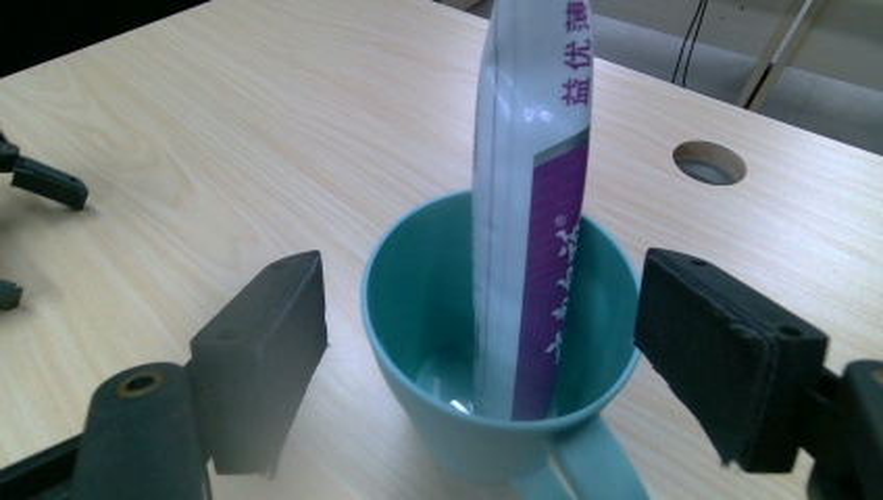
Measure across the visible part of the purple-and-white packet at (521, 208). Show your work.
Physical span ≈ 3.2 cm
Endpoints: (472, 205), (581, 212)
Span in the image = √((581 − 472)² + (212 − 205)²) = 109 px
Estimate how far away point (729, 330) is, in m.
0.07
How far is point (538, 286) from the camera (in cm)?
14.1
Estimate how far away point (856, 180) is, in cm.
31.1
